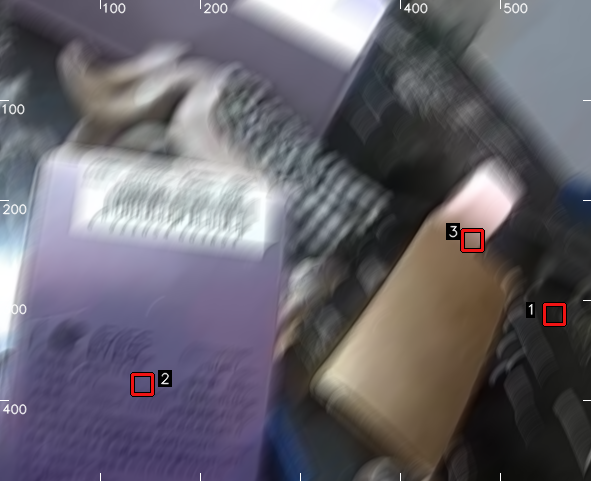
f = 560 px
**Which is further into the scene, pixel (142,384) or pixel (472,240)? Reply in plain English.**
It's pixel (472,240).

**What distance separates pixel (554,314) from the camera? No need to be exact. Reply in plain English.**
284 mm.

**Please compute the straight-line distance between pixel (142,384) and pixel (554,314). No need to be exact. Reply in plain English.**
The distance is about 259 mm.

